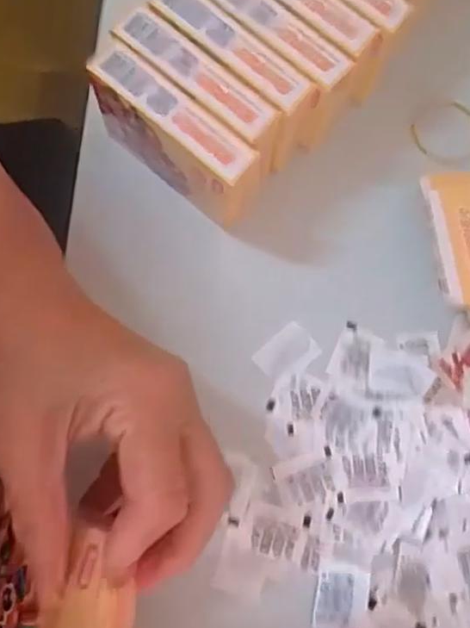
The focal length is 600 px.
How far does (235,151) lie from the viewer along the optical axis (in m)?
0.268

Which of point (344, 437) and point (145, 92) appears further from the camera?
point (344, 437)

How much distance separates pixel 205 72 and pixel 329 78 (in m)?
0.059

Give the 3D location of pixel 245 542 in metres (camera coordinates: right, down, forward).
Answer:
(0.005, 0.109, 0.293)

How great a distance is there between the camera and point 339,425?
0.307 meters

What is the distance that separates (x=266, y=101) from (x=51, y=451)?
177mm

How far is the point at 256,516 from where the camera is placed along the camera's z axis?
0.298m

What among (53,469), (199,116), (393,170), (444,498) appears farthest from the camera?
(393,170)

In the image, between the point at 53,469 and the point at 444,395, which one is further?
the point at 444,395

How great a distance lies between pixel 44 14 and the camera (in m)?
0.666

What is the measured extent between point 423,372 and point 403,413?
2.4 centimetres

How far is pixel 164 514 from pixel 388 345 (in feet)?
0.536

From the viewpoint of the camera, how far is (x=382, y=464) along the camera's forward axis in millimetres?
303

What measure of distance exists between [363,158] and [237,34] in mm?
102

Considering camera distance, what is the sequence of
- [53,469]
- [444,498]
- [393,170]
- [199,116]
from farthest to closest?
1. [393,170]
2. [444,498]
3. [199,116]
4. [53,469]

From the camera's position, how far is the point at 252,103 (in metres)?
0.274

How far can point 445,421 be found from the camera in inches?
12.21

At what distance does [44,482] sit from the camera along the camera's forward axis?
8.64 inches

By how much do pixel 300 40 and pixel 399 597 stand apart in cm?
27.0

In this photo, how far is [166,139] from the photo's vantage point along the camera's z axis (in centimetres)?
27.4

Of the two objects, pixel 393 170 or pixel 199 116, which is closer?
pixel 199 116

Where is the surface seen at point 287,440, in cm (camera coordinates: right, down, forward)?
(2.7, 6.4, 30.6)

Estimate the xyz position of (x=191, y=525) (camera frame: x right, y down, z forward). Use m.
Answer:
(-0.016, 0.078, 0.228)
